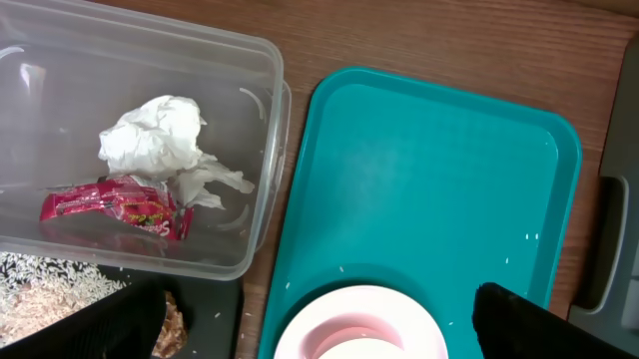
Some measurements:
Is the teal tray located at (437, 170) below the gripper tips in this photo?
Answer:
no
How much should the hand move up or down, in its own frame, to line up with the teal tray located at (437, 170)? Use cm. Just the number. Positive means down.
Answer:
+7.5
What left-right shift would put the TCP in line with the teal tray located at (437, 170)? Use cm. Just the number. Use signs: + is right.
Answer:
+13.0
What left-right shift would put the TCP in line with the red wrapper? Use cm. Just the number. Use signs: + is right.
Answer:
-16.4
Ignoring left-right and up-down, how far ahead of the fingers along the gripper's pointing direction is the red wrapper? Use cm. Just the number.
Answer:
17.8
